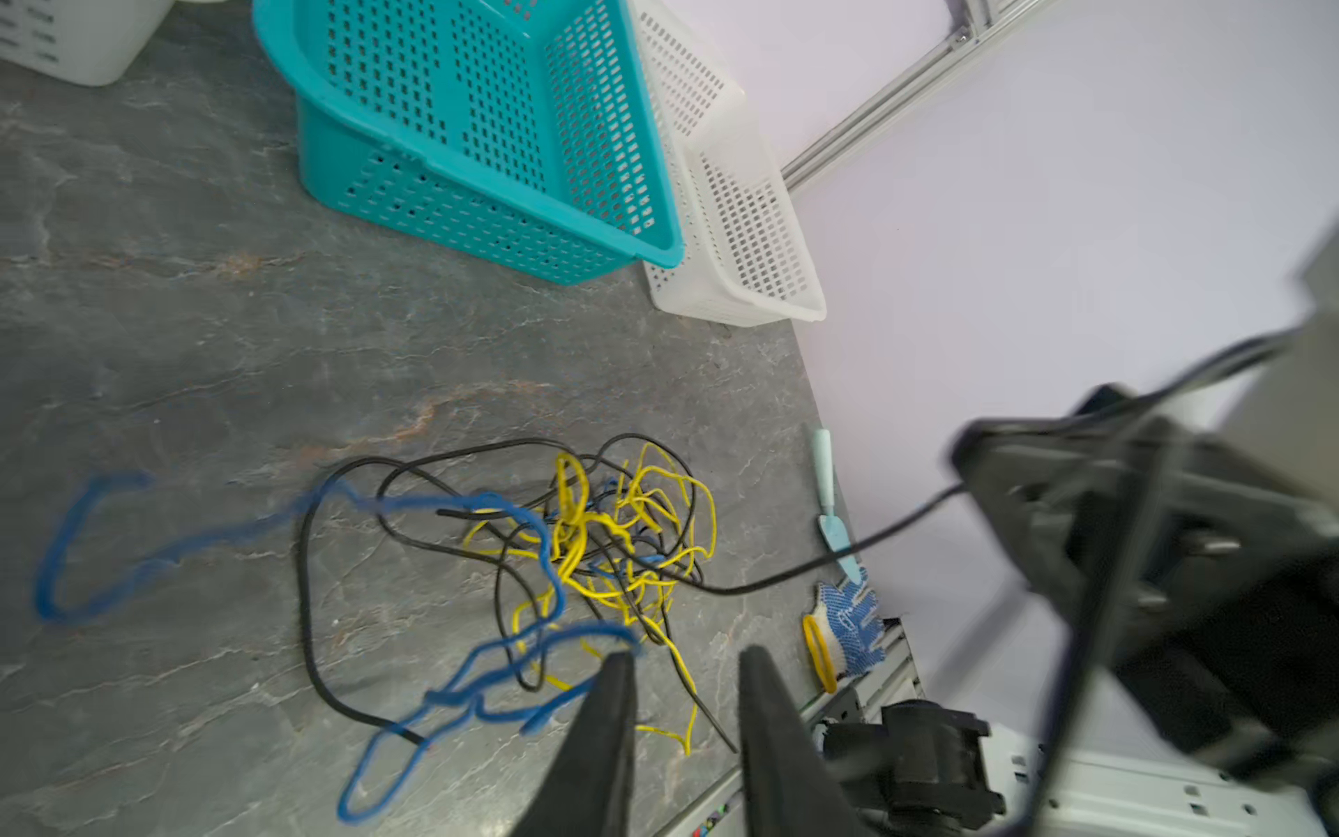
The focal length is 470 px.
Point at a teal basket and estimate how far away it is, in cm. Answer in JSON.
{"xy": [476, 123], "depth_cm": 39.8}
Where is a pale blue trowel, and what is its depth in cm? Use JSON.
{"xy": [830, 524], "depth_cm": 62.8}
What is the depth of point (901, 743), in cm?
39.1
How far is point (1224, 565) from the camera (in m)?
0.12
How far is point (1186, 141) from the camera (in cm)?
55.8
